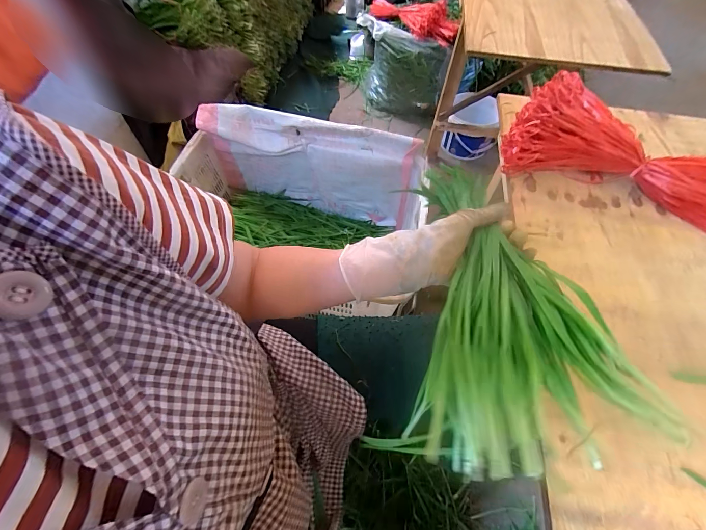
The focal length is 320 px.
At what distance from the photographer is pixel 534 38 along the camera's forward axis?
75.6 centimetres

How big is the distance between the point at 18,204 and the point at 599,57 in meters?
1.02

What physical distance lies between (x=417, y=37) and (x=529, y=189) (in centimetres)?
113.3

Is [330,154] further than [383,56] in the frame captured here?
No

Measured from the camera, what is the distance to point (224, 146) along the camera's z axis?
94.4cm

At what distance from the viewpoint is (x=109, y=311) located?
19.4 centimetres

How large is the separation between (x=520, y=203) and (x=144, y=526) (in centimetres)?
53.8

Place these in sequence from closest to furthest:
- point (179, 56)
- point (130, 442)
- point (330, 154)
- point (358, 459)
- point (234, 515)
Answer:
1. point (130, 442)
2. point (234, 515)
3. point (358, 459)
4. point (330, 154)
5. point (179, 56)

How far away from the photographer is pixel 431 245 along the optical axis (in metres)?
0.32

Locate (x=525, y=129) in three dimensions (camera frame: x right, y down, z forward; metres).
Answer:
(0.263, -0.206, 0.483)

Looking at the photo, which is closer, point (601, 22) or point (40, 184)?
point (40, 184)

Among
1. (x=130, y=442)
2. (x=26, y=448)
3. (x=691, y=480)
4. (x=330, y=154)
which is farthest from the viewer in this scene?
(x=330, y=154)

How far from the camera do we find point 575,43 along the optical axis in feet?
2.50

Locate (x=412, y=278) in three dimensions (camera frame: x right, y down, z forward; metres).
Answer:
(0.059, 0.014, 0.318)

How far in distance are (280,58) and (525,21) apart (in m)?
1.29

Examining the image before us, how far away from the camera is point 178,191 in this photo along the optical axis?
0.28m

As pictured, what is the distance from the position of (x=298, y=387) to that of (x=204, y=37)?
1.30m

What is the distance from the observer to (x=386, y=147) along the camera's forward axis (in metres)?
0.89

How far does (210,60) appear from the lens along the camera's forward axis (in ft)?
3.52

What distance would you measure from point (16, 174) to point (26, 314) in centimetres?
6.9

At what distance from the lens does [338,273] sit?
35.0cm

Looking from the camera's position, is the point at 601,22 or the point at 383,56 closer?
the point at 601,22

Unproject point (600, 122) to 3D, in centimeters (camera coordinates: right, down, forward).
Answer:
(38.7, -22.3, 49.5)
